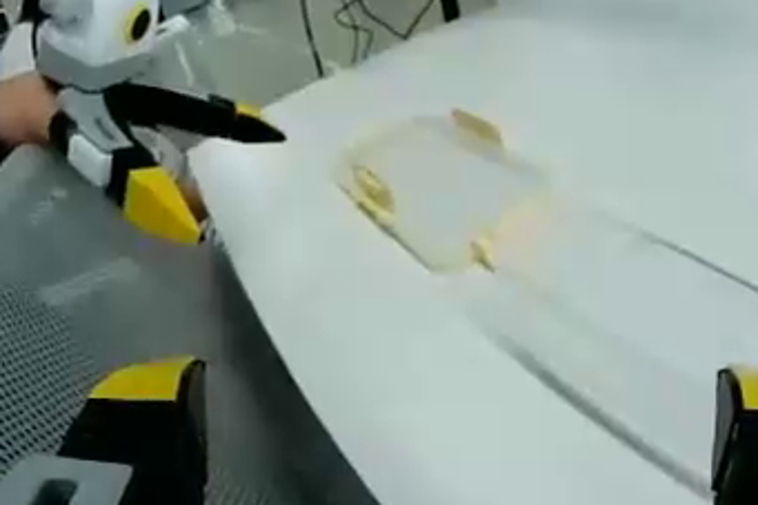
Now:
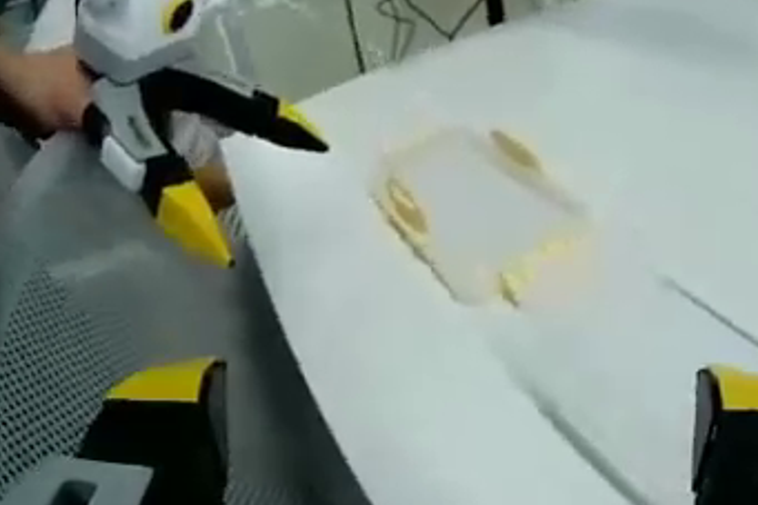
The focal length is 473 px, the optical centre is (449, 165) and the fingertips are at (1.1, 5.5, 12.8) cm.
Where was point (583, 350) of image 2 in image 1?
[564, 305]
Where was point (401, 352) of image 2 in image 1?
[378, 327]
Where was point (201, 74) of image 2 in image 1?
[160, 86]
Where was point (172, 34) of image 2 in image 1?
[133, 44]
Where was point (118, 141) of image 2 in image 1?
[85, 136]
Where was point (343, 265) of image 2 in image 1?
[313, 251]
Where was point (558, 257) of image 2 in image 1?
[528, 221]
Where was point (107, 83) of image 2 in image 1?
[73, 91]
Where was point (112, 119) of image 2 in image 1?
[78, 120]
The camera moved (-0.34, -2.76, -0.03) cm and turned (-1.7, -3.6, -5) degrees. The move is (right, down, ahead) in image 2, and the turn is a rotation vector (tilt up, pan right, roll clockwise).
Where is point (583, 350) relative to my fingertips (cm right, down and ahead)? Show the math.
In image 1: (564, 305)
Lens distortion: too large to triangulate
Depth by eye ≈ 23.4 cm
Right of the camera ≈ 7.2 cm
Down from the camera ≈ 10.0 cm
Offset = (right, down, depth) - fingertips = (7.2, 10.0, 23.4) - (1.1, 5.5, 12.8) = (6.1, 4.5, 10.6) cm
Between the fingers? no
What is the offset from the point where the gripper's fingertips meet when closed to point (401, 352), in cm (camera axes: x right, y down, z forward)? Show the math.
In image 1: (378, 327)
Lens distortion: too large to triangulate
Depth by eye ≈ 25.3 cm
Right of the camera ≈ -2.8 cm
Down from the camera ≈ 10.6 cm
Offset = (right, down, depth) - fingertips = (-2.8, 10.6, 25.3) - (1.1, 5.5, 12.8) = (-3.9, 5.1, 12.5) cm
Between the fingers? no
